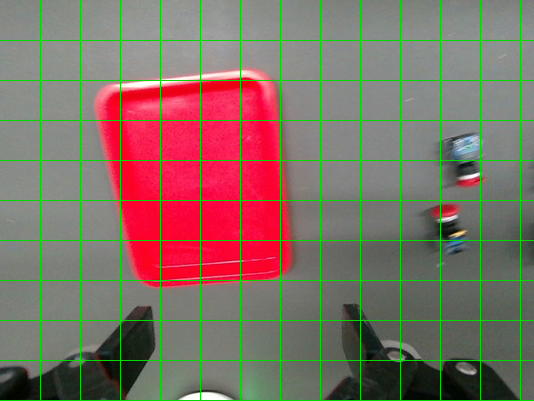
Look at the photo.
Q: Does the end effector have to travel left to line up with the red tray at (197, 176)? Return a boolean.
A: True
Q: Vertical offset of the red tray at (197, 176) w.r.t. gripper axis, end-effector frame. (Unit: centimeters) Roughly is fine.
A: Should be 7 centimetres up.
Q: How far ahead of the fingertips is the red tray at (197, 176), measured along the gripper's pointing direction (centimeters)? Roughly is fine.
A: 37 centimetres in the pointing direction.
